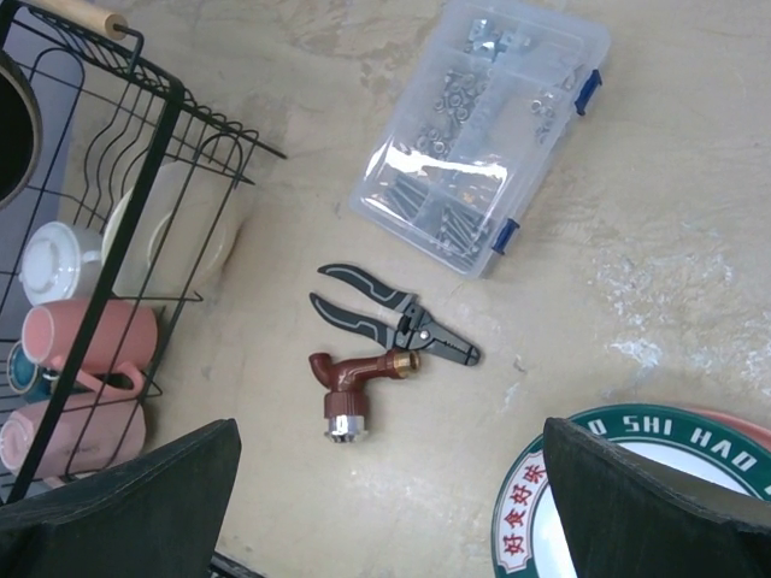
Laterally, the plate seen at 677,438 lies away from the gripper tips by 7.1 in right.
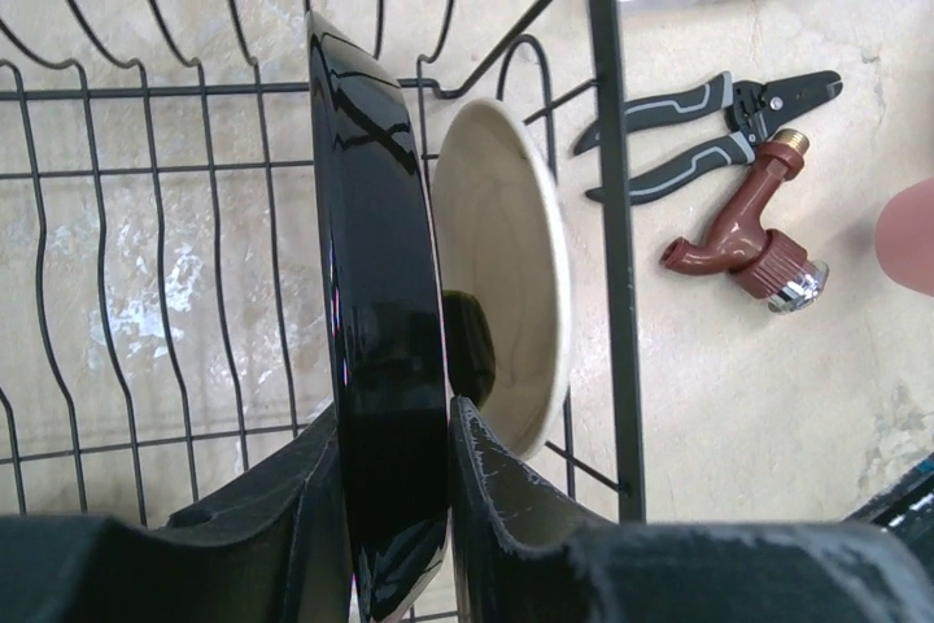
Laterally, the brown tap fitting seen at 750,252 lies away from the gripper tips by 7.4 in right.
